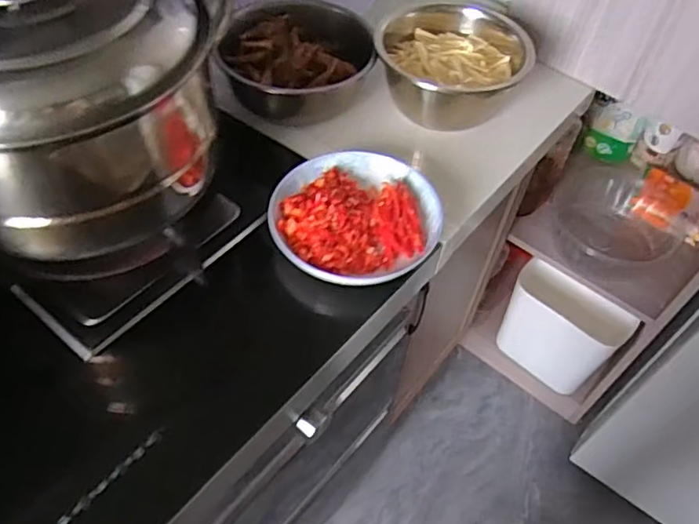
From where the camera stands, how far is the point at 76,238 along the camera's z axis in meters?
0.500

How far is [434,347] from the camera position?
1188 millimetres

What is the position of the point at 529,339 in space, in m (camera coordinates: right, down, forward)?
(0.390, 0.168, 1.256)

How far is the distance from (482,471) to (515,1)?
946 millimetres

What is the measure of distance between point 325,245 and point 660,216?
80.5 cm

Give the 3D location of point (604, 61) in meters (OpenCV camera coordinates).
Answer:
(0.345, -0.271, 0.782)

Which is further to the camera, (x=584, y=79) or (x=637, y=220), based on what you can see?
(x=637, y=220)

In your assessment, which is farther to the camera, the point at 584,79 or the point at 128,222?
the point at 584,79

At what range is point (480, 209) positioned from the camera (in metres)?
0.666

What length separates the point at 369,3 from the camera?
2.984 ft

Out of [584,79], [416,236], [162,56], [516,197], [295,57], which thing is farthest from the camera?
[516,197]

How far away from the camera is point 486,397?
1386 millimetres

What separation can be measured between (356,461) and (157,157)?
90.9cm

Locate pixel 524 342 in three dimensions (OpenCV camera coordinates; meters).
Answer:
(0.385, 0.177, 1.271)

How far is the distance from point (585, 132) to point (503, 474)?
0.764 metres

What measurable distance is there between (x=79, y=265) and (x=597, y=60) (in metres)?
0.696

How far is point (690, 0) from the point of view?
2.201 feet

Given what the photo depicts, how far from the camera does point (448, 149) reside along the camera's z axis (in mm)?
785

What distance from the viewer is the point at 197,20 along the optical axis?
18.61 inches

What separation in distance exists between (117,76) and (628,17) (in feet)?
2.042

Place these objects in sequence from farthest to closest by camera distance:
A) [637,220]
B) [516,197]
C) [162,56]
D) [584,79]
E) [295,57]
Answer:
1. [637,220]
2. [516,197]
3. [584,79]
4. [295,57]
5. [162,56]

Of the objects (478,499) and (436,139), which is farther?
(478,499)

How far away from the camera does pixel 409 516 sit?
120.6cm
